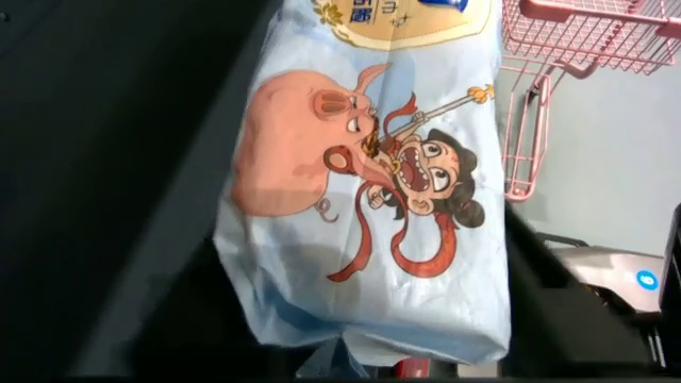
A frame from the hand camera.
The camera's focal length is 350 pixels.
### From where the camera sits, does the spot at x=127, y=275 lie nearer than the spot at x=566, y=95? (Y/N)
Y

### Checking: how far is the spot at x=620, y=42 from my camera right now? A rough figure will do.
67 centimeters

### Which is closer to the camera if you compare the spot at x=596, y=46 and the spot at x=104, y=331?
the spot at x=104, y=331

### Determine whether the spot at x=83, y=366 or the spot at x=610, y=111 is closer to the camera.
the spot at x=83, y=366

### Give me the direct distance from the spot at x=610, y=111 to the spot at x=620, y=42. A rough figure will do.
85 centimeters

